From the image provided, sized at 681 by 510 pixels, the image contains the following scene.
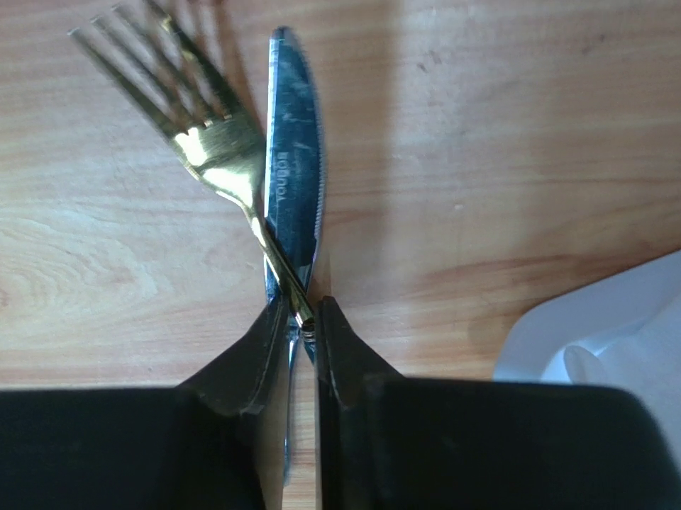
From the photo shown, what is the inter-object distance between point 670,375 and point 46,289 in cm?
19.0

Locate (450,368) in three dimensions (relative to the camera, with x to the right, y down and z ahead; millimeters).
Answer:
(40, 42, 172)

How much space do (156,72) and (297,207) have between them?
5.1cm

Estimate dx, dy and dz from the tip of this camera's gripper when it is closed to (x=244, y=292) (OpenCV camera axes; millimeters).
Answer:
(-18, -4, 3)

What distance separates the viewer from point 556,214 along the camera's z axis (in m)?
0.14

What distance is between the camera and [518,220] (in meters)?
0.14

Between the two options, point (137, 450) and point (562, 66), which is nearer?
point (137, 450)

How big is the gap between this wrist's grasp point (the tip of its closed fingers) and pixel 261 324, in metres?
0.03

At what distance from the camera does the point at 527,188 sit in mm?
133

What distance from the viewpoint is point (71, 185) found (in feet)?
0.42

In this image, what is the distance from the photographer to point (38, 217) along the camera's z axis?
5.33 inches

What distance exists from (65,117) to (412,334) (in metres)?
0.13

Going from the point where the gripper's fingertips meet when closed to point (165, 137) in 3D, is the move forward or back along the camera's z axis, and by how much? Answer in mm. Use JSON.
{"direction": "back", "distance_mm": 27}

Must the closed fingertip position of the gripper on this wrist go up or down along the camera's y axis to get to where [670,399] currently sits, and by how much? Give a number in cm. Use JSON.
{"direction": "down", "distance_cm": 2.0}

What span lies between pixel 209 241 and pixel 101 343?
6.6cm

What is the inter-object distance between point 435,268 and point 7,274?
145 mm

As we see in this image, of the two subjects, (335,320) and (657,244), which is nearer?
(335,320)

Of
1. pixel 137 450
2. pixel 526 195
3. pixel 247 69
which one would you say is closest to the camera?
pixel 137 450

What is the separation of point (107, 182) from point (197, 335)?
2.49 inches

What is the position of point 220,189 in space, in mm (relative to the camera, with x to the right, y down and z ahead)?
(-35, -19, 129)

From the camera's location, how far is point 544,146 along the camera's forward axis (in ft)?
0.41

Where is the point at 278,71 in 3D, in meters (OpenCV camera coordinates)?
(-0.015, -0.046, 0.112)

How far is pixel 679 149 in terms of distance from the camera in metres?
0.13

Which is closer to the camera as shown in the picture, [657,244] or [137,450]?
[137,450]

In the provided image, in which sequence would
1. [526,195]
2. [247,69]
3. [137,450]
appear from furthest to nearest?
[526,195]
[247,69]
[137,450]

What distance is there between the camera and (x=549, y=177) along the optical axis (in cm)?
13.1

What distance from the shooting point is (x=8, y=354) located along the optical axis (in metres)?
0.17
